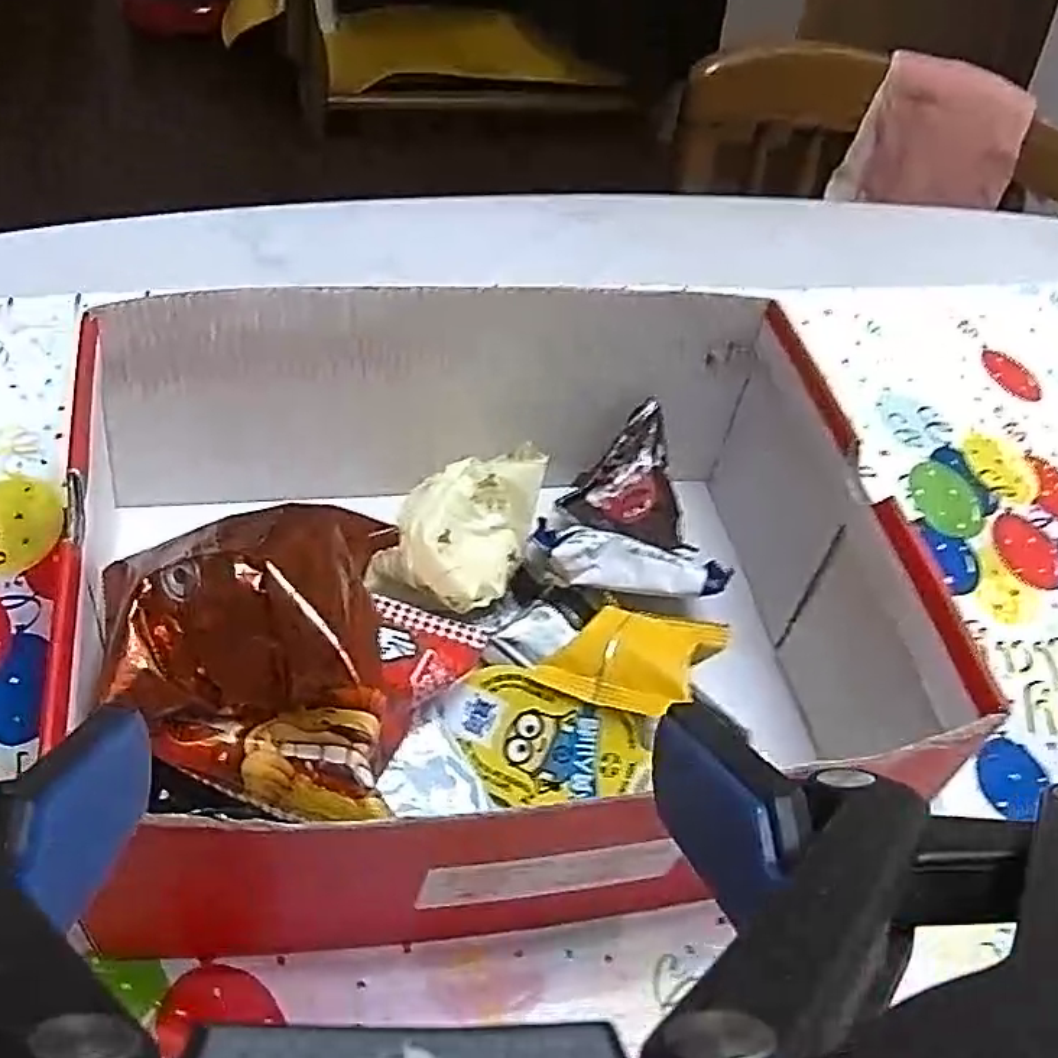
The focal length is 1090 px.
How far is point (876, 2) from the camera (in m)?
2.23
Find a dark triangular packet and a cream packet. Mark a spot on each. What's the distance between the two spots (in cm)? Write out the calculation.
Dark triangular packet: at (632, 486), depth ≈ 44.0 cm
Cream packet: at (466, 522), depth ≈ 41.4 cm
Offset across the image ≈ 7.2 cm
Depth offset = 44.0 - 41.4 = 2.6 cm
Straight-line distance = √(offset across the image² + depth offset²) = √(7.2² + 2.6²) = 7.7 cm
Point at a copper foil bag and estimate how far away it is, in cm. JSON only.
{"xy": [256, 630], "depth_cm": 30.3}
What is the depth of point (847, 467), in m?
0.37
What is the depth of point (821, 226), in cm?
69.1
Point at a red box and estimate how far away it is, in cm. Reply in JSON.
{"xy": [531, 869], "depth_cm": 29.3}
